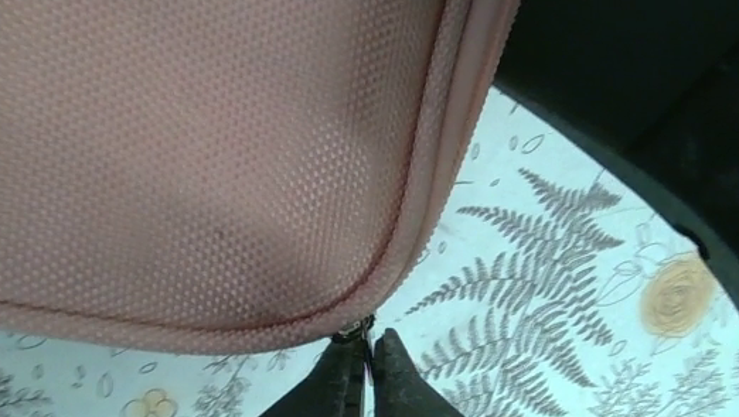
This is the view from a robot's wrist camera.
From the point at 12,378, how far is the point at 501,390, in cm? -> 18.4 centimeters.
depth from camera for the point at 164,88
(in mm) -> 101 millimeters.
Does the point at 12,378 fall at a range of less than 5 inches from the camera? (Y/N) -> N.
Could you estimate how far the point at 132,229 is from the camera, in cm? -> 10.3 centimeters.
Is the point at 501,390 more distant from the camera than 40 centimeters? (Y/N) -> N.
